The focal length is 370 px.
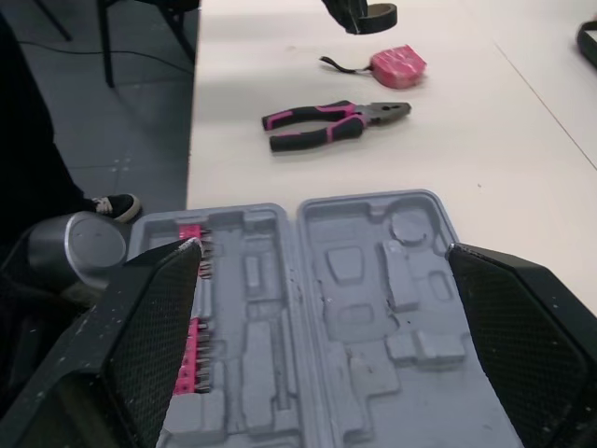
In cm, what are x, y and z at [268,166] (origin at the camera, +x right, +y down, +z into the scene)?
(-2.9, -5.8, 34.0)

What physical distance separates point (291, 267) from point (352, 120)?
0.546ft

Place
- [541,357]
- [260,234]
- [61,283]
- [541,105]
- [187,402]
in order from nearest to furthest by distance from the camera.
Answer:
[541,357]
[187,402]
[260,234]
[61,283]
[541,105]

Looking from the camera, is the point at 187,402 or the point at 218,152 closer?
the point at 187,402

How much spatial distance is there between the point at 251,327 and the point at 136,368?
183mm

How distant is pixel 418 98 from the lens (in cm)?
40.1

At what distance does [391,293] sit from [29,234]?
1.090 feet

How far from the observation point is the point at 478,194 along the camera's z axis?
325 mm

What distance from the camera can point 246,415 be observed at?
210 millimetres

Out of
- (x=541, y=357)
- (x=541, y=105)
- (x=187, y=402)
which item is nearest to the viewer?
(x=541, y=357)

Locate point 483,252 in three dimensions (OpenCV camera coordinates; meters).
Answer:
(0.044, 0.006, 0.088)

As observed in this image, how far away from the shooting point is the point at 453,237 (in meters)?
0.281

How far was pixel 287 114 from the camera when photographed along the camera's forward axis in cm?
36.0

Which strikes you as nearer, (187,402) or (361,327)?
(187,402)

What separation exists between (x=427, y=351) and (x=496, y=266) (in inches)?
7.10

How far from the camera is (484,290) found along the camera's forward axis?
83mm

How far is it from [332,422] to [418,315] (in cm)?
9.3

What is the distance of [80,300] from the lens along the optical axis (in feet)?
1.106

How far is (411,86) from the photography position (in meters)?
0.414

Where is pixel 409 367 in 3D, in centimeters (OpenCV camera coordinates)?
(7.1, 9.0, 23.7)

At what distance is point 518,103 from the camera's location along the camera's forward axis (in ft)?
1.336

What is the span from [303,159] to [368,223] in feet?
0.307

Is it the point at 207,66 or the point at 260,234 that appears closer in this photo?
the point at 260,234
